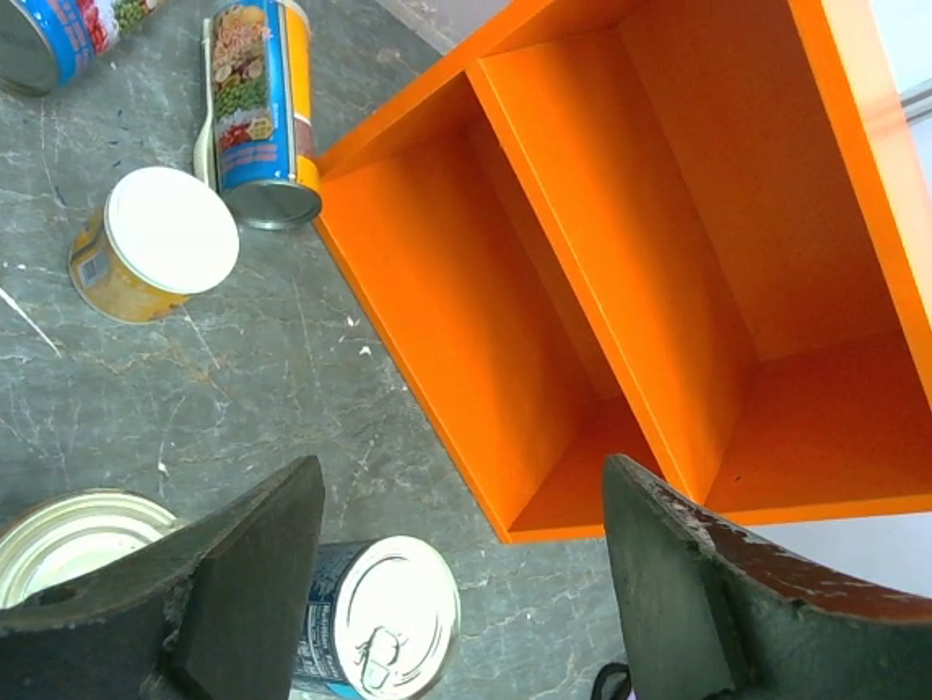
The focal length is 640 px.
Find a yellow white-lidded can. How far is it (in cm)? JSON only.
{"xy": [158, 245], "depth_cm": 31.8}
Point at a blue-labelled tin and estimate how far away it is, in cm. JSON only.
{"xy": [28, 44], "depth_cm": 31.4}
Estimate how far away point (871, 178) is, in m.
0.290
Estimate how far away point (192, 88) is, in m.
0.433
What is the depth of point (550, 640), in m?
0.580
